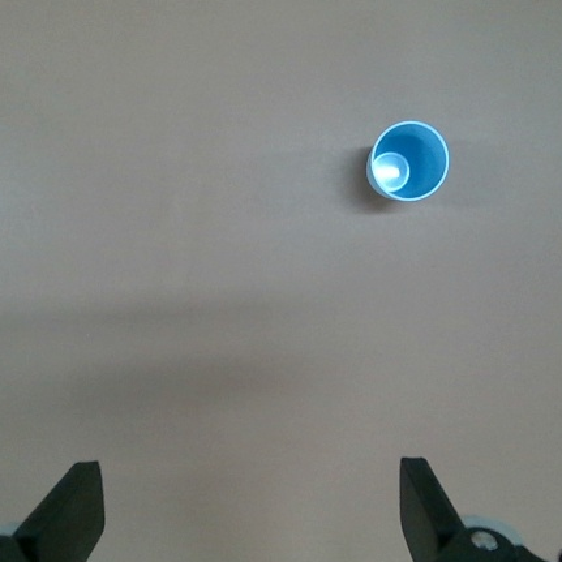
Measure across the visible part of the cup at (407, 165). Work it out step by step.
True span ≈ 9.0 cm
Endpoints: (407, 121), (407, 200)
Span in the image = 200 - 121 = 79 px
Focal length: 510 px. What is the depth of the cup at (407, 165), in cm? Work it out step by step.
Distance from the camera = focal length · true span / span in the image = 510 · 9.0 / 79 = 58.1 cm
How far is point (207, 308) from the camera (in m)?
0.636
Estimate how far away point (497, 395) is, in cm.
63.9
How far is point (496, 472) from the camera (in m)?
0.652
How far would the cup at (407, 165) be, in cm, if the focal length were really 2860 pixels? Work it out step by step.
Distance from the camera = focal length · true span / span in the image = 2860 · 9.0 / 79 = 325.8 cm
